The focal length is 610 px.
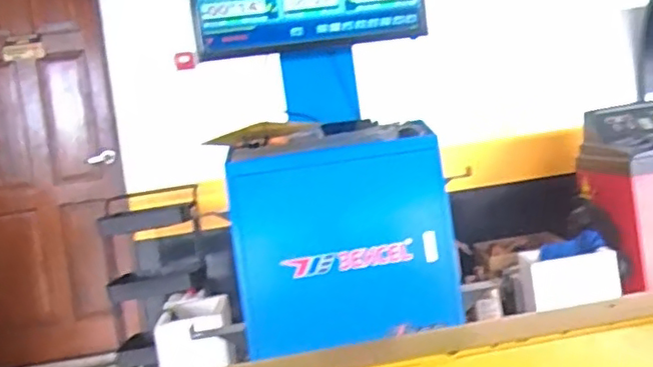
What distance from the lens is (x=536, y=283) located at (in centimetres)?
205.3

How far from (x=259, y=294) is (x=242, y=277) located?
0.06 metres

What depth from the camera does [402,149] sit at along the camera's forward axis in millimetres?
1669

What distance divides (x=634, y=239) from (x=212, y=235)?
5.724 ft

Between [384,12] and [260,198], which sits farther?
[384,12]

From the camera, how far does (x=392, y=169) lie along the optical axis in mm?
1677

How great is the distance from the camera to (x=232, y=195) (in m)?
1.63

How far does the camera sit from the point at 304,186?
167.9 cm

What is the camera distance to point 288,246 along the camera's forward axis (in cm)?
167.9

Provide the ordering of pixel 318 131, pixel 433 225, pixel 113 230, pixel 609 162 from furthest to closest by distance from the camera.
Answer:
pixel 113 230, pixel 609 162, pixel 318 131, pixel 433 225

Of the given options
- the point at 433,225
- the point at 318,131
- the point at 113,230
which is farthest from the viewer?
the point at 113,230

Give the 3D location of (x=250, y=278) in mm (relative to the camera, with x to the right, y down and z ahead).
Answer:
(-198, 250, 1666)

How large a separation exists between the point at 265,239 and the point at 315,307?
22.8cm

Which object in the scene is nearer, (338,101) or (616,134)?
(338,101)

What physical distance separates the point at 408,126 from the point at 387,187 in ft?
0.79

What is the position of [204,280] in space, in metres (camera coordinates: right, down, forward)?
(-0.531, 0.425, 2.790)

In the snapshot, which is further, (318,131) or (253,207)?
(318,131)

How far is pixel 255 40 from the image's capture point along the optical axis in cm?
183.0

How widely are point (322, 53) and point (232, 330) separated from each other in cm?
86.9

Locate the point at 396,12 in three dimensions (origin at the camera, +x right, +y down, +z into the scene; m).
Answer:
(0.214, -0.529, 1.856)

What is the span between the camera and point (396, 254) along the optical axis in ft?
5.40

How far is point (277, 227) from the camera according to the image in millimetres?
1669

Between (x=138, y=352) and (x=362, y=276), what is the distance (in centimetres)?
146.8
